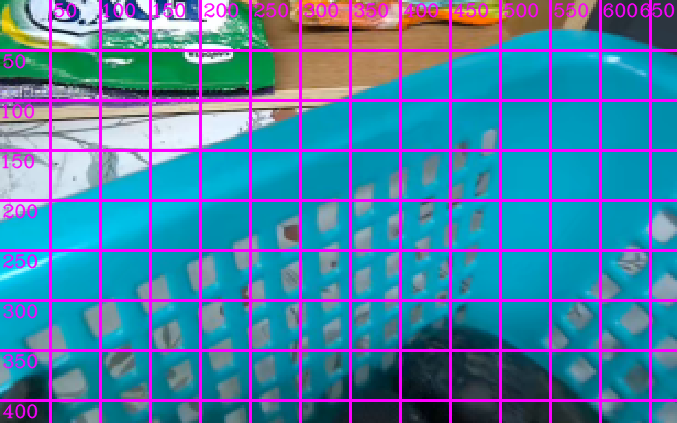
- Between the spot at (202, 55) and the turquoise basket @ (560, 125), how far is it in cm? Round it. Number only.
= 15
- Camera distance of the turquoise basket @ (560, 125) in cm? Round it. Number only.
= 14
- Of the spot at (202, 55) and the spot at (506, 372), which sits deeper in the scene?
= spot at (202, 55)
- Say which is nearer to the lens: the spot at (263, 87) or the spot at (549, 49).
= spot at (549, 49)
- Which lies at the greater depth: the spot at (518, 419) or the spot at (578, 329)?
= spot at (578, 329)
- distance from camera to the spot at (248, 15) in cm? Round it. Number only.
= 22
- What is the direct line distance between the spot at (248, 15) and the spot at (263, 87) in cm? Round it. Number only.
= 3
